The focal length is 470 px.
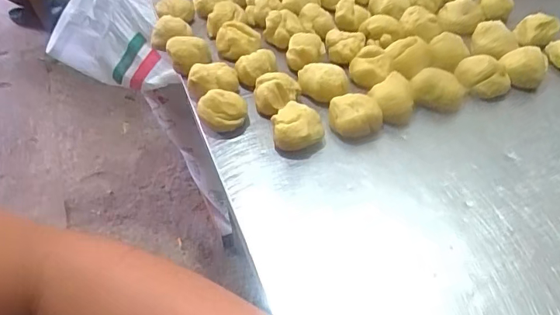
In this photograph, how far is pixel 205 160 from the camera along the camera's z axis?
3.652ft

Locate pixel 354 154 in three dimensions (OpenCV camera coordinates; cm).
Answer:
(6.4, -0.2, 40.5)

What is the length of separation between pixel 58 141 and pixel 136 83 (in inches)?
26.57

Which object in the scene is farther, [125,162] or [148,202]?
[125,162]

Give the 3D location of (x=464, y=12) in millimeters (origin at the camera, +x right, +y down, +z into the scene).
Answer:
(202, -159, 514)

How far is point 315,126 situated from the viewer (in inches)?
15.83

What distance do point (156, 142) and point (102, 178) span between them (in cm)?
19.2

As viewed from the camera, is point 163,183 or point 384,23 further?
point 163,183

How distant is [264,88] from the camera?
1.409ft

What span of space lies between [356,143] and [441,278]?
0.138 meters

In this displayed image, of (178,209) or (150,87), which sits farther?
(178,209)

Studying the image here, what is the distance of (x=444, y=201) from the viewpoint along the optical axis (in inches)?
14.35

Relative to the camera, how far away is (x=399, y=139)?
41.6 centimetres

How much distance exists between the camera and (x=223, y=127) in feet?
1.383

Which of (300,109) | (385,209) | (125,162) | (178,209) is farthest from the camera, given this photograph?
(125,162)

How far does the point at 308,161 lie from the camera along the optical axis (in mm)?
399

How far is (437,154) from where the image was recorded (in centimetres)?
39.9

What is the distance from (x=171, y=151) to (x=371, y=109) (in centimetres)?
114.5

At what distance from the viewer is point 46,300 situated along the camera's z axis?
0.278 metres

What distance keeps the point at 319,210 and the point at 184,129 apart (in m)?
0.685

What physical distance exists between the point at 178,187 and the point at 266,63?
98.9cm

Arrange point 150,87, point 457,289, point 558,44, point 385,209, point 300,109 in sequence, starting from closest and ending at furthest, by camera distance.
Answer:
point 457,289 < point 385,209 < point 300,109 < point 558,44 < point 150,87

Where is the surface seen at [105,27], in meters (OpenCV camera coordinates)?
(-0.316, -0.236, 0.852)
